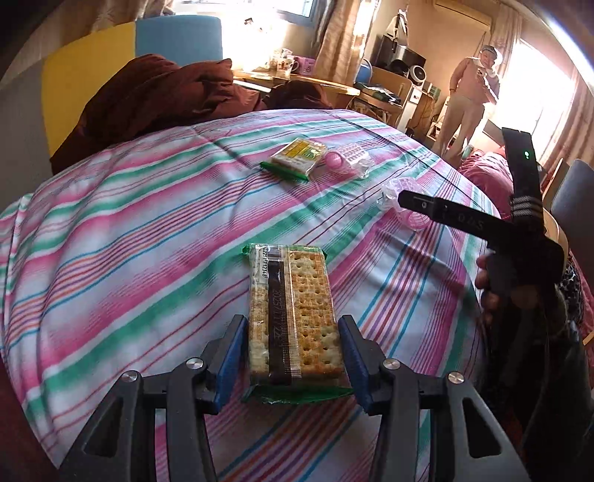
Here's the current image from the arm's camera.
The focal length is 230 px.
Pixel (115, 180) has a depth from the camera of 19.1 centimeters.
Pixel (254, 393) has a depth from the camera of 9.6 centimeters.
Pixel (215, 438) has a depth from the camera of 8.4 centimeters.
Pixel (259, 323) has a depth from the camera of 11.3 centimeters.
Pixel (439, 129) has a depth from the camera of 187.0 centimeters.
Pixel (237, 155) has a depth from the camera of 26.5 centimeters.
